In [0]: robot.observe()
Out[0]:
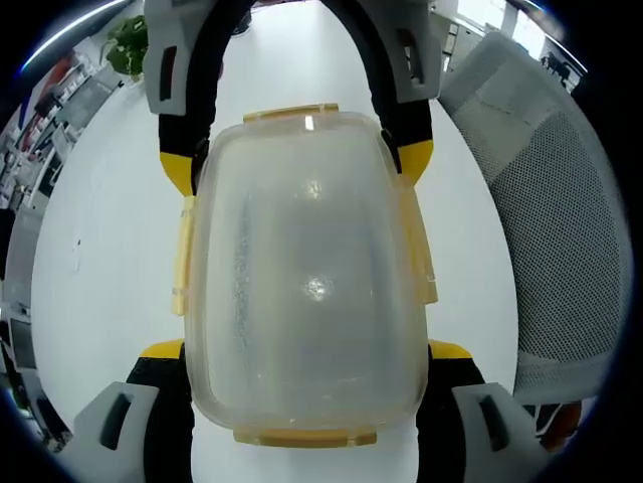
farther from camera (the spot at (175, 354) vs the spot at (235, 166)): the spot at (235, 166)
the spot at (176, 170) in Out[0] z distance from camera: 4.2 inches
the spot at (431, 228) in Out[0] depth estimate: 6.3 inches
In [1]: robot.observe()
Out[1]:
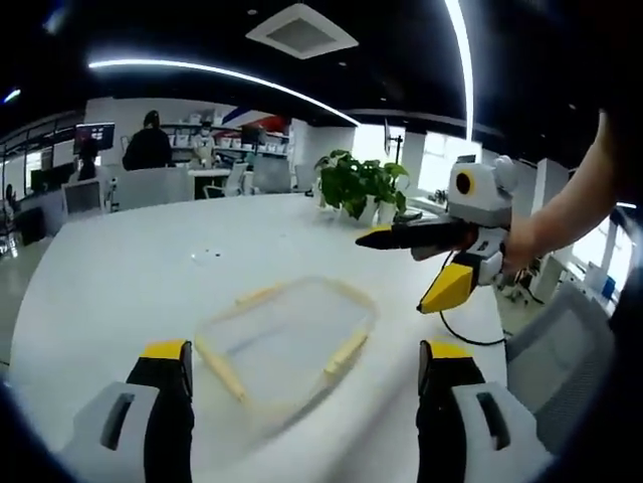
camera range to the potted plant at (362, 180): 28.2 inches
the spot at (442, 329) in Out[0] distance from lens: 5.3 inches
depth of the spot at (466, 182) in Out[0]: 6.8 inches
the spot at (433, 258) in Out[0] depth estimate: 6.0 inches
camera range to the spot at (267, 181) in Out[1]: 109.4 inches
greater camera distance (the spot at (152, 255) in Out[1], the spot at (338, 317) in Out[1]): the spot at (152, 255) in Out[1]
